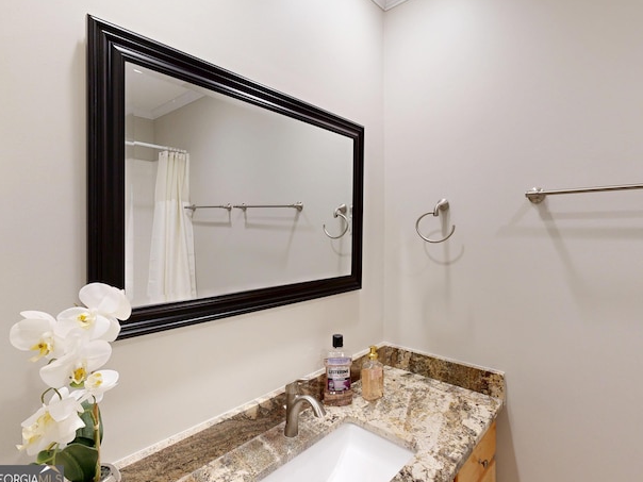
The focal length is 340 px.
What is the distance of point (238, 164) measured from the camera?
39.3 inches

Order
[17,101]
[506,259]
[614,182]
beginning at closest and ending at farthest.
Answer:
[17,101] → [614,182] → [506,259]

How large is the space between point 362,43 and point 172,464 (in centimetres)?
157

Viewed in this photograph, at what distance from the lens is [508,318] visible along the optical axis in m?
1.22

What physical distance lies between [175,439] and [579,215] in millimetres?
1331

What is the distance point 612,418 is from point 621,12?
1.24m

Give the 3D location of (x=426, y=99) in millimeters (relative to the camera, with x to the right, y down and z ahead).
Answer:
(439, -592, 1412)

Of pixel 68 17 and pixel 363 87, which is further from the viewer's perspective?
pixel 363 87

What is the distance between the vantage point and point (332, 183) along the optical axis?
1.30m

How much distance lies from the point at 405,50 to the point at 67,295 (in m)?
1.50

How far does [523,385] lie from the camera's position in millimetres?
1198

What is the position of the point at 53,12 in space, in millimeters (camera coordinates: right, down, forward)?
(-525, -450, 675)

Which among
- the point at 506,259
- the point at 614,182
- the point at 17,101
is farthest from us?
the point at 506,259

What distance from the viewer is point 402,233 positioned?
58.8 inches

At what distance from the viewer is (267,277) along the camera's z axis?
3.53 feet

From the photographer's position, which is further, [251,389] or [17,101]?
[251,389]

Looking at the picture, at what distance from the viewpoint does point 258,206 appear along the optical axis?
1.06 meters

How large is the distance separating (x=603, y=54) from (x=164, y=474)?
66.7 inches

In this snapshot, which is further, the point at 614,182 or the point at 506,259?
the point at 506,259

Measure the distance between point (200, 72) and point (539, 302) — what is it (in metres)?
1.26

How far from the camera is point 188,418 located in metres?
0.89

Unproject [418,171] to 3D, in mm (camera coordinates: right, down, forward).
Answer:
(413, -293, 1435)

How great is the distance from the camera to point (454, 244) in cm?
135
